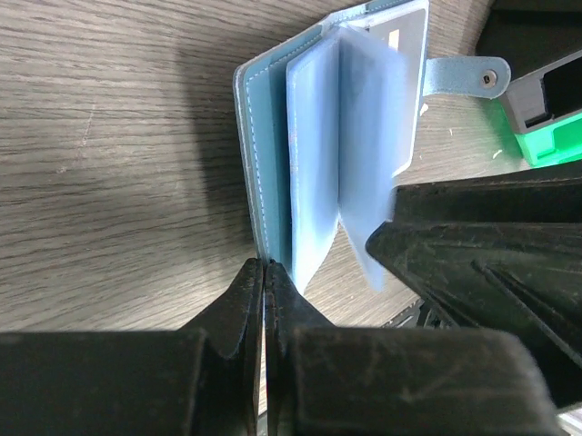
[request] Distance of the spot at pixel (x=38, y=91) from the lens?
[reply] 91 mm
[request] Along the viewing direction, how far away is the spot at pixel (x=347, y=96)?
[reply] 150 mm
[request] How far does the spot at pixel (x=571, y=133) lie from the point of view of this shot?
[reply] 444 mm
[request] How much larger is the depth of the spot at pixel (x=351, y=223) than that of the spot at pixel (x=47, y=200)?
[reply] 72 mm
